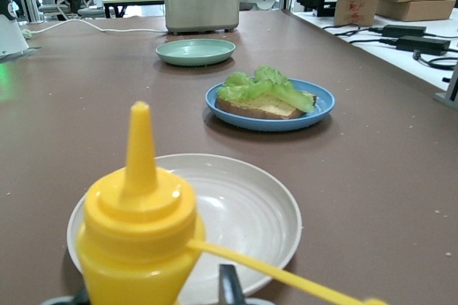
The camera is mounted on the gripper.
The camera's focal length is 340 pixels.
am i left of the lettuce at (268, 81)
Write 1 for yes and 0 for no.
1

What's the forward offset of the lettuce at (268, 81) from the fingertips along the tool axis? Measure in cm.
36.7 cm

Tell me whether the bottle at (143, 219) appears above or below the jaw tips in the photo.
above

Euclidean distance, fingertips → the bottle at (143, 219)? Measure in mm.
80 mm

